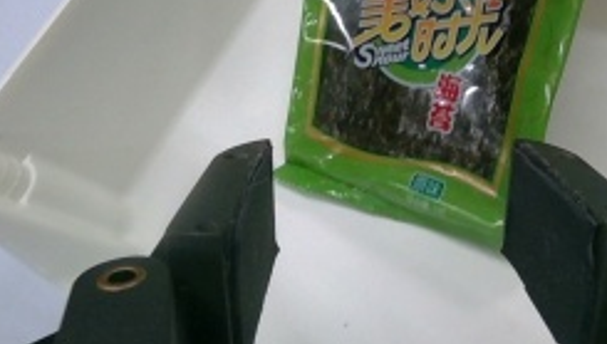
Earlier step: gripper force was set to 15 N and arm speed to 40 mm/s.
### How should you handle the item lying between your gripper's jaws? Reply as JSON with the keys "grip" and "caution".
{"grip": "close gently on the two side edges", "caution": "avoid squeezing hard, as the contents could be crushed"}

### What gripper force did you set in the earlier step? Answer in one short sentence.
The gripper force was set to 15 N.

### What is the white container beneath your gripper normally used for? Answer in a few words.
Holding or storing items

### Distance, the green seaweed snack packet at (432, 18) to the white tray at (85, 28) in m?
0.141 m

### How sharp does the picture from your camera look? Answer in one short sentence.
The picture is somewhat soft and low in resolution, though the main shapes are clear.

